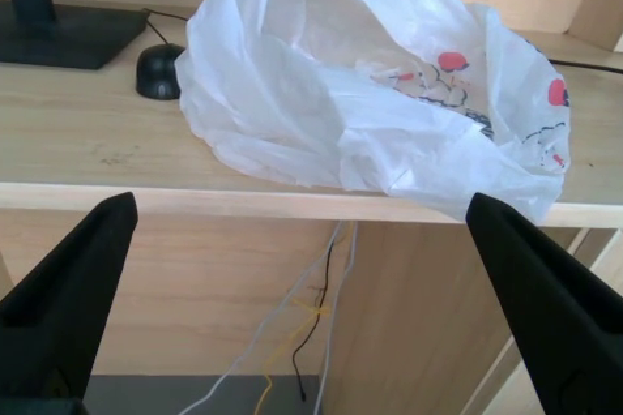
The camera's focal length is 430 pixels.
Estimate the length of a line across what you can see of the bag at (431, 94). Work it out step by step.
Actual size ≈ 28.5 cm
Edge pixels: (186, 46), (569, 122)
Apparent size = √((569 − 186)² + (122 − 46)²) = 390 px
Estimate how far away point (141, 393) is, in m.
1.108
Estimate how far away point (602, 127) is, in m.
0.377
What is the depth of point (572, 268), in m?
0.096
